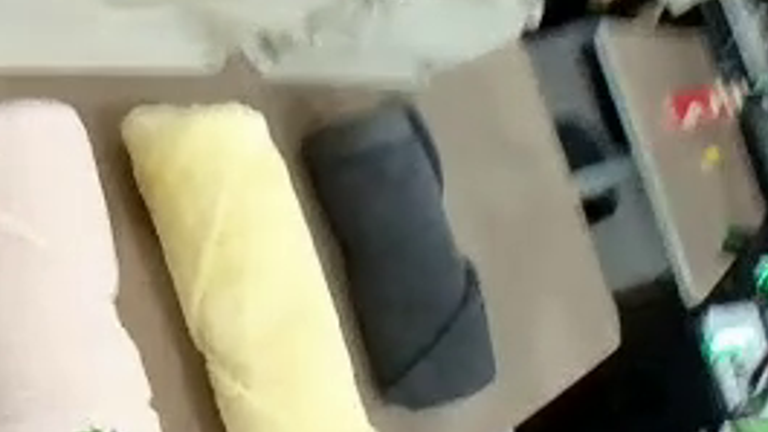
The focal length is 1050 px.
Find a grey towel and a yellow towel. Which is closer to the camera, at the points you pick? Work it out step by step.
Grey towel: at (375, 163), depth ≈ 69.8 cm
Yellow towel: at (207, 163), depth ≈ 54.1 cm
Comparison: 54.1 < 69.8
Closer: yellow towel
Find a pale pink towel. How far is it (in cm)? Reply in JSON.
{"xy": [13, 184], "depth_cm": 41.6}
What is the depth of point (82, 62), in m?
0.556
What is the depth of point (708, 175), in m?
2.329
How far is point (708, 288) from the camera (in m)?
2.066
